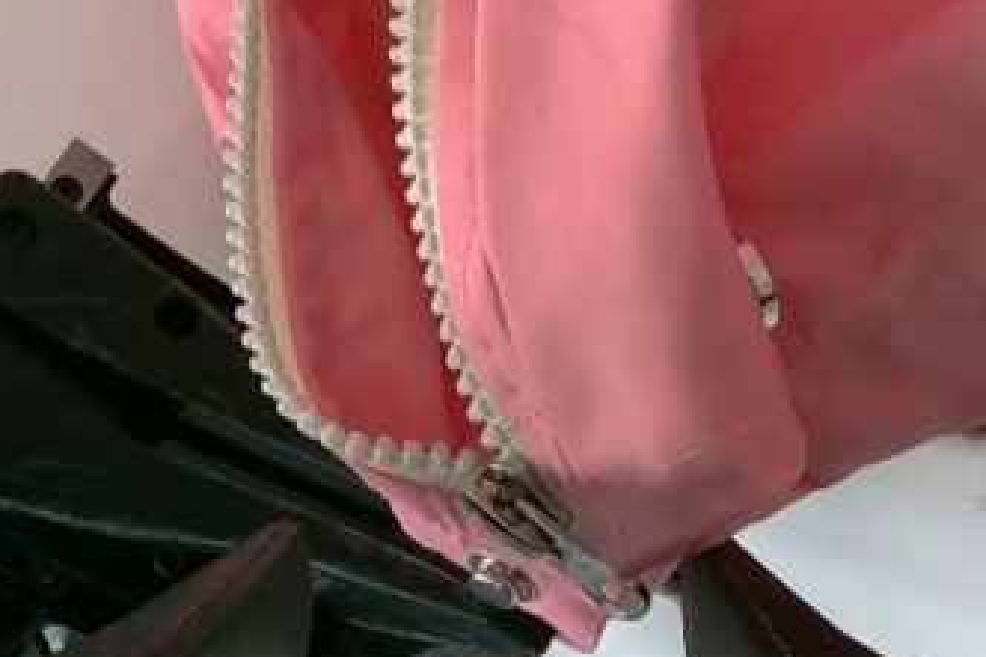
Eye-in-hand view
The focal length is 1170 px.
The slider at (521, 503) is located 1.4 centimeters from the end effector's fingertips.
